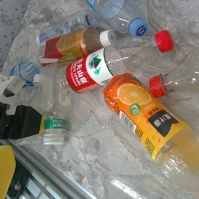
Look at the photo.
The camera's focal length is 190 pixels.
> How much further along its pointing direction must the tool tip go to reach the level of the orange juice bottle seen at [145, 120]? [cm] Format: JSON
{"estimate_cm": 12.7}
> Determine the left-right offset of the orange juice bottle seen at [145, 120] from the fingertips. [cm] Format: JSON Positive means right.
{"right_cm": 4.8}
